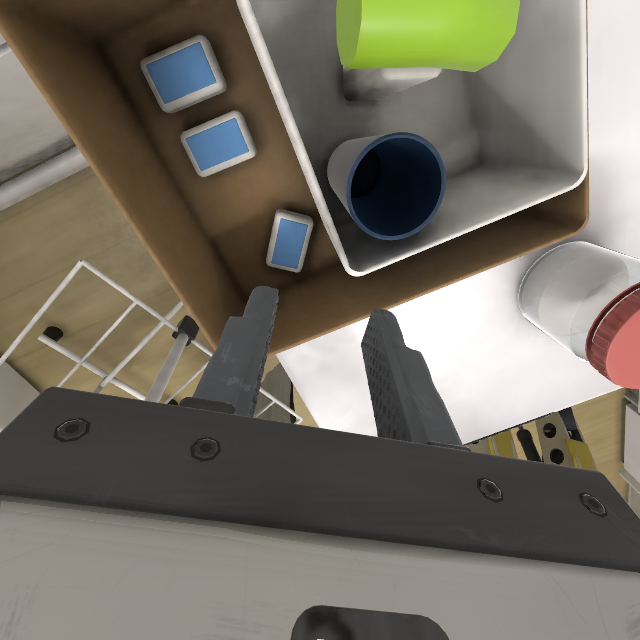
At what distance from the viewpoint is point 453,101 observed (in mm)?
231

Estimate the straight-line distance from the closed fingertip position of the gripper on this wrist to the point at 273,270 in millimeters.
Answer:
137

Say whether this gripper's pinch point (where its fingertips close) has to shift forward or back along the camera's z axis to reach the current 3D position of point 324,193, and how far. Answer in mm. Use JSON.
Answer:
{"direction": "forward", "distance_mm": 98}

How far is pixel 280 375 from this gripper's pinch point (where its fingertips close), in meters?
0.82

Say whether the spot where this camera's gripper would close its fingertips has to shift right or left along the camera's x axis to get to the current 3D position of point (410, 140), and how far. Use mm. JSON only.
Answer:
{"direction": "right", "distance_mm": 39}

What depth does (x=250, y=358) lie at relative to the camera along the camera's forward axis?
0.10 m

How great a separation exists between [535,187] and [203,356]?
1.26 metres

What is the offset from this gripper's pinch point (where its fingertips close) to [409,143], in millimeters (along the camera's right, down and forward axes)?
(41, -82, 9)

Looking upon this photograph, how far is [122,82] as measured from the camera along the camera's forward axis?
0.21 meters

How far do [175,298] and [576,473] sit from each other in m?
1.24

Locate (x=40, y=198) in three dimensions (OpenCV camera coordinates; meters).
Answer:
(-0.808, -0.351, 0.999)

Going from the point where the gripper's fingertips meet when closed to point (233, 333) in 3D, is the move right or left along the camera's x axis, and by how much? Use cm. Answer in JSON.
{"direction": "left", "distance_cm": 2.8}

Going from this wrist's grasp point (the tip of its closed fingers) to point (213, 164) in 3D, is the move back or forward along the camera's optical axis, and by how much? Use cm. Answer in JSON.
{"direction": "forward", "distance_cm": 7.0}

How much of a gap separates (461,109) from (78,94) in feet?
0.73

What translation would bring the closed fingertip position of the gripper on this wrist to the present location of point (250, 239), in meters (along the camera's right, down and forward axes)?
(-0.054, -0.061, 0.112)

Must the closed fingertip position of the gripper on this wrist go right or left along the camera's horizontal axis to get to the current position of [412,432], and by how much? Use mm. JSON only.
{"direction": "right", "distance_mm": 23}

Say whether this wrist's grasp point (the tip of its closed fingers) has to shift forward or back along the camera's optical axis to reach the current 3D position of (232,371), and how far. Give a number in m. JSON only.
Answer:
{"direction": "back", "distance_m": 0.060}

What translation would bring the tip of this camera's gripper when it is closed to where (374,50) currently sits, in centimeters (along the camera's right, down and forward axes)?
(1.6, -8.3, -4.5)

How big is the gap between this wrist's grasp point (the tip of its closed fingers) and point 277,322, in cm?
8.8

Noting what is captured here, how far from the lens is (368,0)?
9.8 cm
